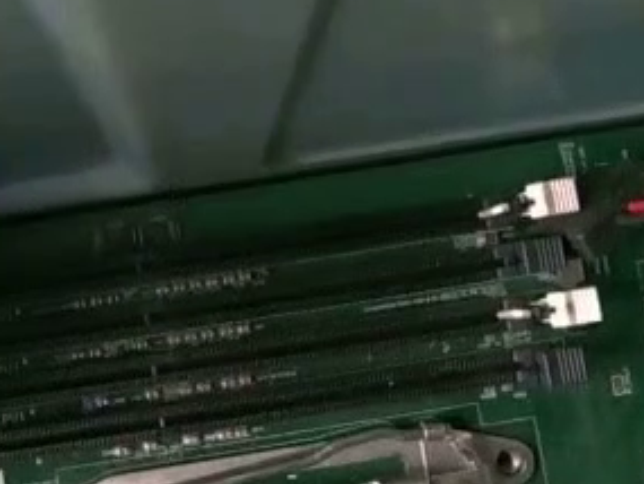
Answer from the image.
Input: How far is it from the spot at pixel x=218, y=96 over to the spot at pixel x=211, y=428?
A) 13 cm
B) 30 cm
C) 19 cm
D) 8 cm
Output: D
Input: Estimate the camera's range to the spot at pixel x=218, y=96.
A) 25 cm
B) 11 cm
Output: B
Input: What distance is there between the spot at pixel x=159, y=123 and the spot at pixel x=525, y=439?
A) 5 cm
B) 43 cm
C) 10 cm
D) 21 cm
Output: C
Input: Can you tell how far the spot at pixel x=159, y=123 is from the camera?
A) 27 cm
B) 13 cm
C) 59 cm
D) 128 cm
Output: B
